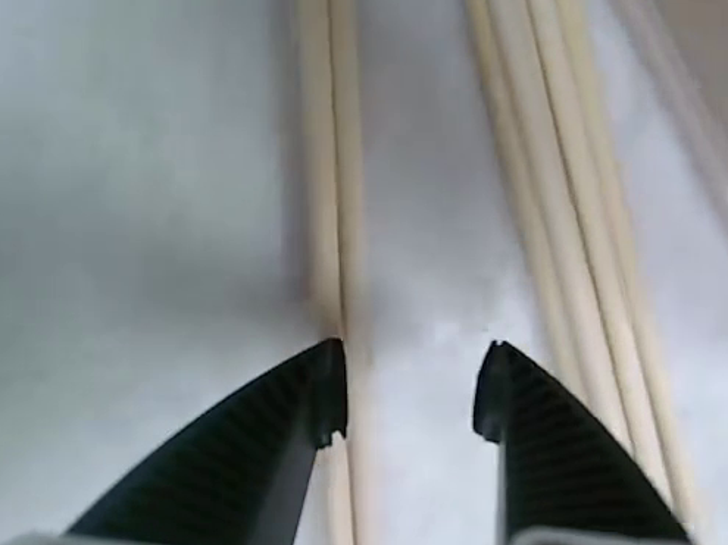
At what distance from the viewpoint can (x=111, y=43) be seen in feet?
0.45

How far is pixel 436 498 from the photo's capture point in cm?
15.9

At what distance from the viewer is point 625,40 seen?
151 mm

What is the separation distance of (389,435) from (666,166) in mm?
92

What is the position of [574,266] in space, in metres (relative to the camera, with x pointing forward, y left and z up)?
(0.153, -0.049, 0.001)

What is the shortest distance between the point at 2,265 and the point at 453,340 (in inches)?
3.91

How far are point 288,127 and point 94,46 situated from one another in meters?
0.04

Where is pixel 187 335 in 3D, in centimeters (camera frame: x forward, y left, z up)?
(14.8, 3.9, -1.4)

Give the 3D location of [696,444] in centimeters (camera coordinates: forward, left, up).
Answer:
(16.7, -8.4, -4.3)

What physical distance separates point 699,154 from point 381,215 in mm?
78

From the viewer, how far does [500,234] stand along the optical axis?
0.506 feet

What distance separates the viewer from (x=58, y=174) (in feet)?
0.46

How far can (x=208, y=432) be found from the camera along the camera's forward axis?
4.16 inches

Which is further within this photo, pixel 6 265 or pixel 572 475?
pixel 6 265

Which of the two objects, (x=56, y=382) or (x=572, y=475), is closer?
(x=572, y=475)

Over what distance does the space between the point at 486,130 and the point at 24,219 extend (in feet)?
0.33

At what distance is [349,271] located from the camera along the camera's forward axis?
15.0 centimetres

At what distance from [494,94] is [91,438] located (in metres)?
0.12

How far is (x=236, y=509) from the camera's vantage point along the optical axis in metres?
0.09

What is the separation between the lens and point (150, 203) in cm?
14.3

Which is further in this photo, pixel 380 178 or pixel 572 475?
pixel 380 178
